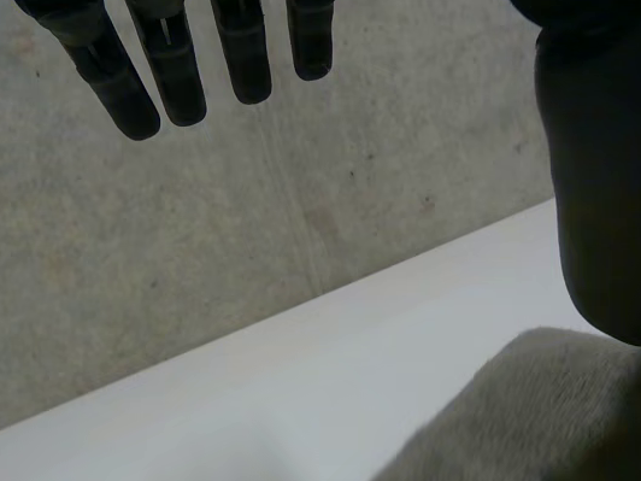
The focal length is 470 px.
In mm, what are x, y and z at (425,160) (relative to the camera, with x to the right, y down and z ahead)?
(164, -124, 735)

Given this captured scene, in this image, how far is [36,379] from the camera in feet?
1.84

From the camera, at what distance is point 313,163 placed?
66.7 centimetres

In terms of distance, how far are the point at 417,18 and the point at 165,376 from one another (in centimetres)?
61.3

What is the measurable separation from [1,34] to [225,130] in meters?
0.26

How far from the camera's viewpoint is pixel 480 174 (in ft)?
2.54

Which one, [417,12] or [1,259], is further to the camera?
[417,12]

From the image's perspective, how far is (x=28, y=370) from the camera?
55.7 cm

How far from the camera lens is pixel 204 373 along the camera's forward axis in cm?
54.4

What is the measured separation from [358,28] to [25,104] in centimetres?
43.9

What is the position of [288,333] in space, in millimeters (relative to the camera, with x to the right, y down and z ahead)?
(-39, 114, 583)

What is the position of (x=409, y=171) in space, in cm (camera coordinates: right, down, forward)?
(13.6, -10.5, 72.5)

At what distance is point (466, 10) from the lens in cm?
73.6

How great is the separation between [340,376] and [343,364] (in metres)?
0.02

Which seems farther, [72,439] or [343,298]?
[343,298]

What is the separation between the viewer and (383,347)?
47.3cm

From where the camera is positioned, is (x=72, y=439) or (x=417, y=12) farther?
(x=417, y=12)

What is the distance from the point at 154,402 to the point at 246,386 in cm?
11.3

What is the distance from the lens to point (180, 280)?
24.13 inches

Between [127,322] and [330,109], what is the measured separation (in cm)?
39.5

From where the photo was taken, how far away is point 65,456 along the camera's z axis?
454 mm
